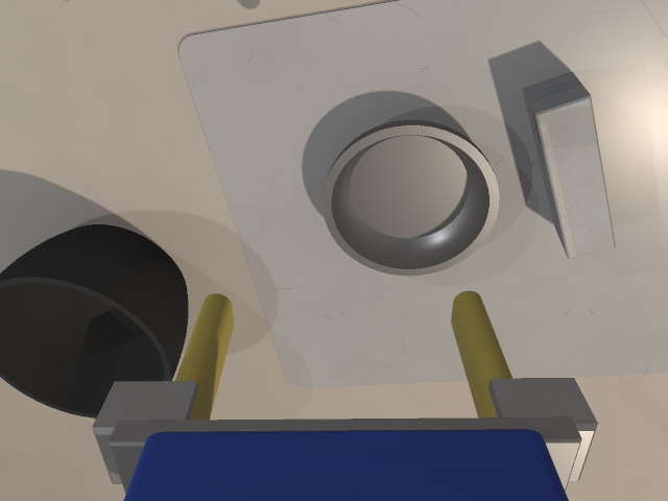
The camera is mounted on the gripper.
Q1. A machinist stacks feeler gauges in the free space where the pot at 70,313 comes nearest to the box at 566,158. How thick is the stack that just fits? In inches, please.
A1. 7.8

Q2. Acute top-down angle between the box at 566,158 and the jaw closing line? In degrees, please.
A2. 68

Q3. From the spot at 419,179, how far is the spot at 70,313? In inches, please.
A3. 9.2

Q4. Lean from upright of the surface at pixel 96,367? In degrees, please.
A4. 9

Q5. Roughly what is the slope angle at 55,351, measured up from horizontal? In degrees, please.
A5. 82

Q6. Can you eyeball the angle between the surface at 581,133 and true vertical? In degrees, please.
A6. 90

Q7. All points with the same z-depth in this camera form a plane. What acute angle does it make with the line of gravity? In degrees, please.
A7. 53

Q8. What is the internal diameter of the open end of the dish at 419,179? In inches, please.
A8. 2.9

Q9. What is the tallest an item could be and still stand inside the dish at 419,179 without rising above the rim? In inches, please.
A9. 0.7

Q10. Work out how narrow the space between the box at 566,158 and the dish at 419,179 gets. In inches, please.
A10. 0.8

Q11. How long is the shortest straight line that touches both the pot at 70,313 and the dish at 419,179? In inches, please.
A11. 3.7

